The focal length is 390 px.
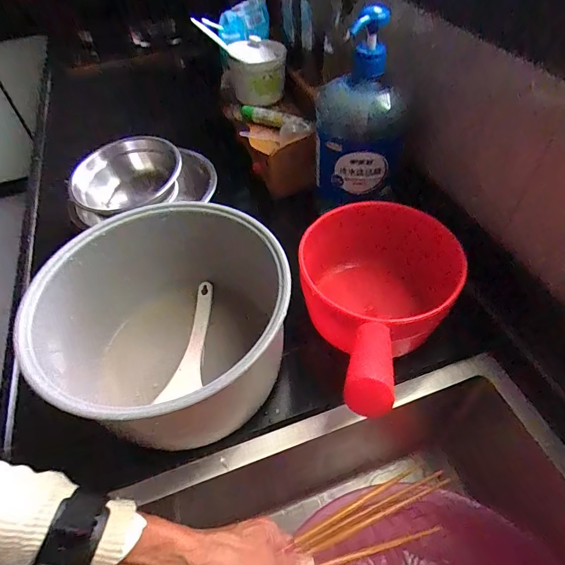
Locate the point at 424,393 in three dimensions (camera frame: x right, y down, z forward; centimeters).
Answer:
(15.8, 12.3, 42.8)

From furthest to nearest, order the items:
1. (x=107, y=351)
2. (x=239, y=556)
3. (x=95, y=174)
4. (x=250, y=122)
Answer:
(x=250, y=122), (x=95, y=174), (x=107, y=351), (x=239, y=556)

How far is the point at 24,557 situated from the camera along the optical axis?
26.1 cm

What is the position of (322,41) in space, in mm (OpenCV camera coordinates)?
(61, -369, 590)

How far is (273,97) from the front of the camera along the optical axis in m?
0.693

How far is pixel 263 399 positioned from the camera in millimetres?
397

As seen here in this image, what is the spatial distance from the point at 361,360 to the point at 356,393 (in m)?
0.028

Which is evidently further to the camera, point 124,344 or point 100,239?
point 124,344

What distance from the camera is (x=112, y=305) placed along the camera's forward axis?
18.28 inches

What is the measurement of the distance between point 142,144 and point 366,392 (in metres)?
0.501

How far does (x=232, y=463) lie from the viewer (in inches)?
15.14

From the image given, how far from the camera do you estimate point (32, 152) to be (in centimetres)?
188.6

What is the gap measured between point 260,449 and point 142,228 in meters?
0.270

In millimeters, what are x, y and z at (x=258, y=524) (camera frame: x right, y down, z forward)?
(-21, 209, 333)

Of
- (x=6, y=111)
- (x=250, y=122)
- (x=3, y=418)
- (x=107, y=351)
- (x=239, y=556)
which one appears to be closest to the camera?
(x=239, y=556)

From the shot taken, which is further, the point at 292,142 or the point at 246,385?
the point at 292,142

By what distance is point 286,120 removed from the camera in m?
0.626

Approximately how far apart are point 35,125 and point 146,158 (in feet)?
4.770

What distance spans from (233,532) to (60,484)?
14.1 cm

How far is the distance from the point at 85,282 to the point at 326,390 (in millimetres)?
318

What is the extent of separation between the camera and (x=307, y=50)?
64.1cm

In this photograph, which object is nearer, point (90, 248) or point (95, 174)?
point (90, 248)

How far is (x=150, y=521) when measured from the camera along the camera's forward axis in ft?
0.975
